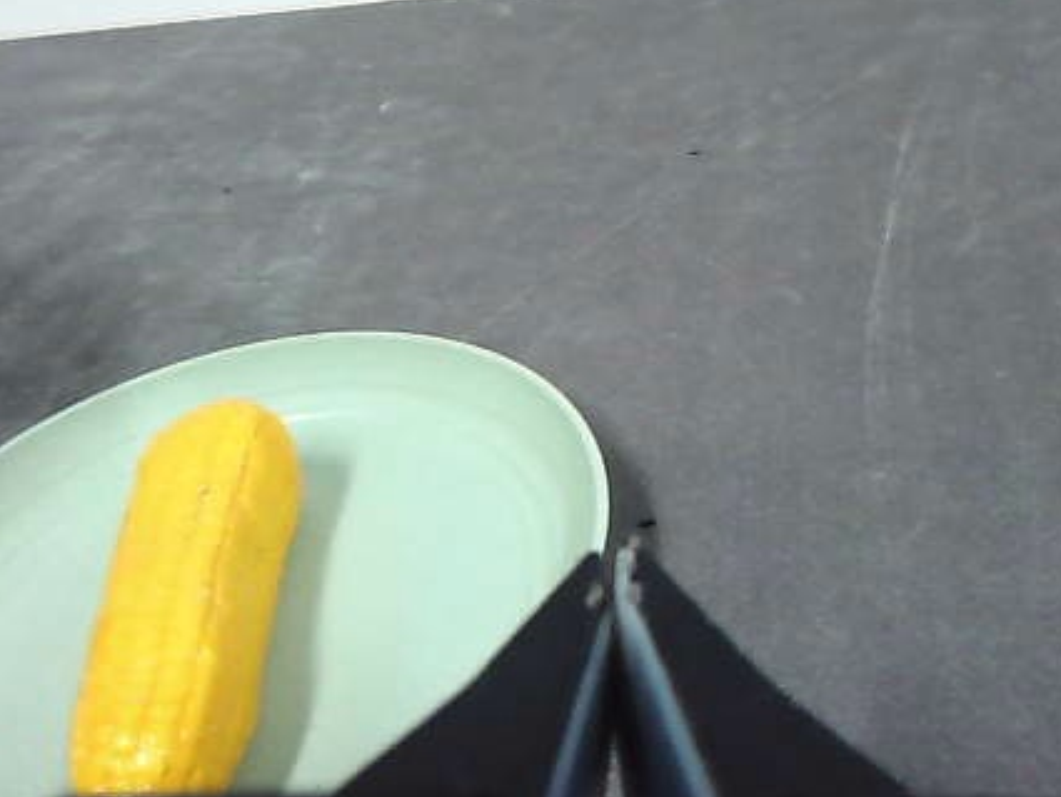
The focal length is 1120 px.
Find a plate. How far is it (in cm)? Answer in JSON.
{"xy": [455, 483], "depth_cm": 32.8}
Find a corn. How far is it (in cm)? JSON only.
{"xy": [166, 708], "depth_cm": 23.4}
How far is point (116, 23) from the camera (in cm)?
80.5
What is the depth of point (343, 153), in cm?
56.2
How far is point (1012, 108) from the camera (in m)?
0.503
